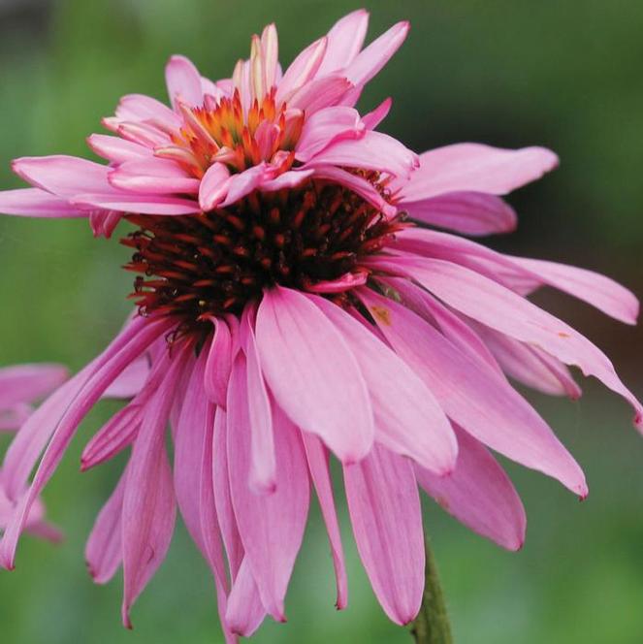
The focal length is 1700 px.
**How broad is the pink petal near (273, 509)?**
0.9 centimeters

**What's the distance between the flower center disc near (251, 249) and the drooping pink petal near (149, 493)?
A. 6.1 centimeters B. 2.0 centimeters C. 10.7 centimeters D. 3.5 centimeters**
D

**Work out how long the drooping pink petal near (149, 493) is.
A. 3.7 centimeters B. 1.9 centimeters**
A

